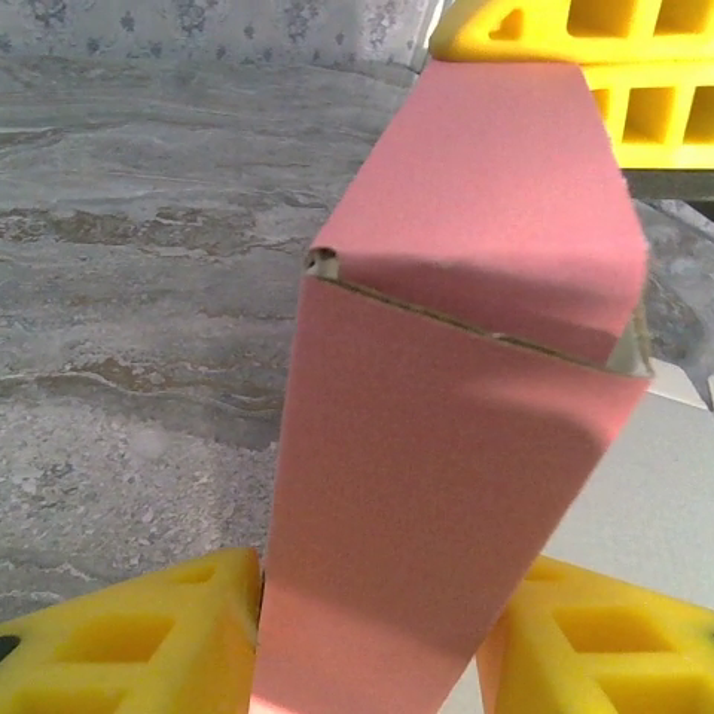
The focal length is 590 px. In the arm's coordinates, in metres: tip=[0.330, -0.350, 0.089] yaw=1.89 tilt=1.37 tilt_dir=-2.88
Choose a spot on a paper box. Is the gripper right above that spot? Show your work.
Paper box: pixel (464, 446)
Spot straight below the gripper: (360, 577)
Gap right in the picture ~ -0.004 m
Gap up in the picture ~ -0.015 m, after correcting for the viewing angle (in raw pixels, the point is above the landing spot)
Picture right, in the arm's axes = (cos(yaw), sin(yaw)) = (cos(1.89), sin(1.89)) = (-0.314, 0.949)
Picture up, in the arm's axes = (-sin(yaw), cos(yaw)) = (-0.949, -0.314)
Move = gap right * picture right + gap up * picture up = -0.004 * (-0.314, 0.949) + (-0.015) * (-0.949, -0.314) = (0.015, 0.001) m
New position = tip + move = (0.330, -0.350) + (0.015, 0.001) = (0.345, -0.349) m
Distance to move = sqrt(0.015**2 + 0.001**2) = 0.015 m
Lined up (within 0.02 m)? 0.015 < 0.02, so yes
